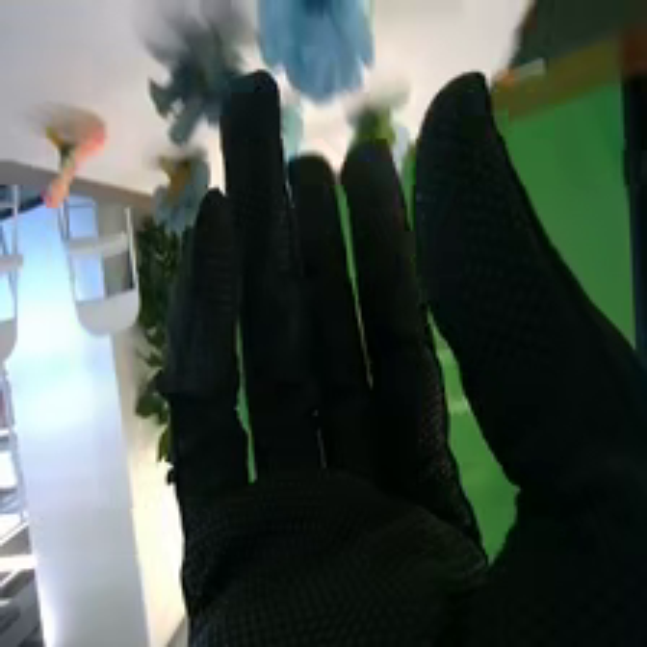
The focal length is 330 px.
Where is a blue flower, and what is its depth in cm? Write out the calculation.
Location: (324, 47)
Opposite edges: (264, 50), (371, 50)
Apparent span = 371 - 264 = 107 px
Actual span ≈ 4.2 cm
Distance = focal length · actual span / apparent span = 330 · 4.2 / 107 = 13.0 cm
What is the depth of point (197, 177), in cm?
23.3
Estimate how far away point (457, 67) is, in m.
0.233
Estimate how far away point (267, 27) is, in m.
0.118
